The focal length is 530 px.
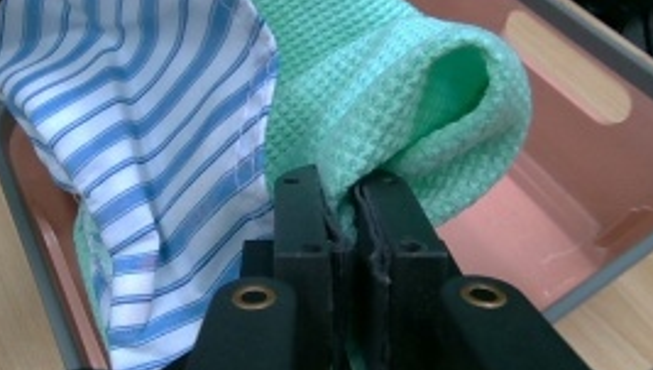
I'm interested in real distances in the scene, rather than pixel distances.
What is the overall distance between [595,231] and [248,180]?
255 millimetres

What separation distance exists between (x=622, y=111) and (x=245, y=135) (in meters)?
0.25

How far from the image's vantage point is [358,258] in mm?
84

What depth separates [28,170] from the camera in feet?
0.71

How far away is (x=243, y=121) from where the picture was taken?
0.337 ft

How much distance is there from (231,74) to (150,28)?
0.03 m

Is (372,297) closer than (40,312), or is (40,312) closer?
(372,297)

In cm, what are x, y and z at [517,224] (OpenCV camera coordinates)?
(10.3, 2.1, 29.7)

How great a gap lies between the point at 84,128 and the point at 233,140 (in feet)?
0.14

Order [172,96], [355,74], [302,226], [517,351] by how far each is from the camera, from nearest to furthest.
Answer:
[517,351]
[302,226]
[355,74]
[172,96]

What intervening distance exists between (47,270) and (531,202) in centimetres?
24.8

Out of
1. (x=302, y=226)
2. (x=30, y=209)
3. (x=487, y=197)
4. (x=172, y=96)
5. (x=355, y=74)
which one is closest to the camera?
(x=302, y=226)

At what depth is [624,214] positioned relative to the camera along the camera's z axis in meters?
0.28

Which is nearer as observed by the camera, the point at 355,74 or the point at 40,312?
the point at 355,74

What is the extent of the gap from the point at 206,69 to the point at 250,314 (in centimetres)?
6.3

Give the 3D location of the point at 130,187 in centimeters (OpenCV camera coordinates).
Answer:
(-4.3, 0.1, 11.4)

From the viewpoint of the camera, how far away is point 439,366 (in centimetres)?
7.4

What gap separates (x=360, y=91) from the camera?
0.315ft

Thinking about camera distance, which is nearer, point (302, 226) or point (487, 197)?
point (302, 226)

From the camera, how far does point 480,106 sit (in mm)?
97

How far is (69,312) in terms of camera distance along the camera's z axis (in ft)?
0.54

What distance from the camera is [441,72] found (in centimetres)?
9.8

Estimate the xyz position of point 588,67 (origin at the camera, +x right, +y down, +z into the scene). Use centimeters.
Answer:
(13.5, -6.1, 28.1)
